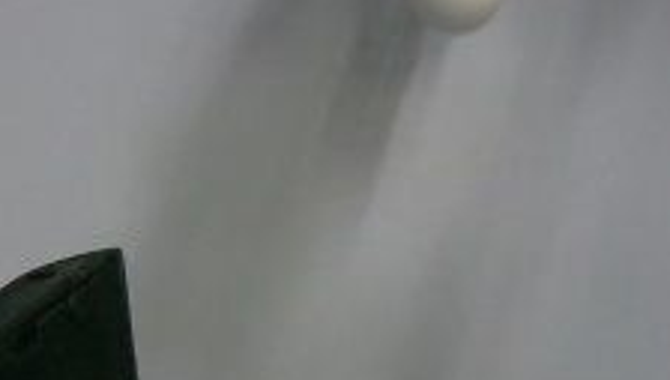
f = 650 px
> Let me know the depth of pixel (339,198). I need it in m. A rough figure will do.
About 0.25 m.
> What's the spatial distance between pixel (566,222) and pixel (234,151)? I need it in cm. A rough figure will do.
About 13 cm.
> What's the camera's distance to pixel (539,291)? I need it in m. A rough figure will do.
About 0.23 m.
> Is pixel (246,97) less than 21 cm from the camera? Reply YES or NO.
NO.
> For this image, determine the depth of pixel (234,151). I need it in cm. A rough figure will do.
About 26 cm.
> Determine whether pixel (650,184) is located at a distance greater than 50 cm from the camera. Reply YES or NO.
NO.
